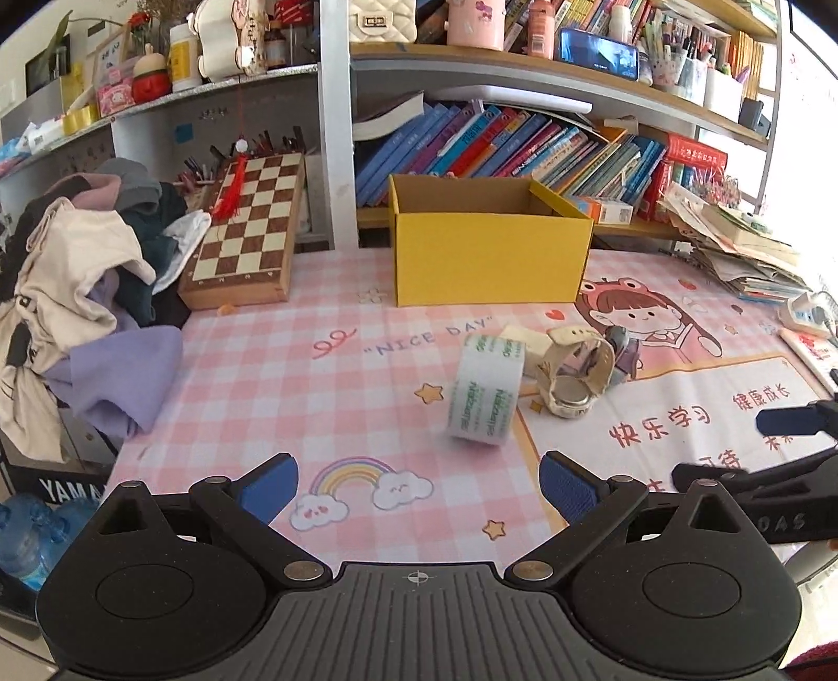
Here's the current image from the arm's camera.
Question: Of the two upright gridlines in a rule-of-thirds overlay, which one, left or right, is more distant from the chessboard at (240, 263)?
Answer: Right

Question: With a depth crop keeping only points farther than some threshold, which of the phone or the tape roll could be kept while the other is removed?
Answer: The phone

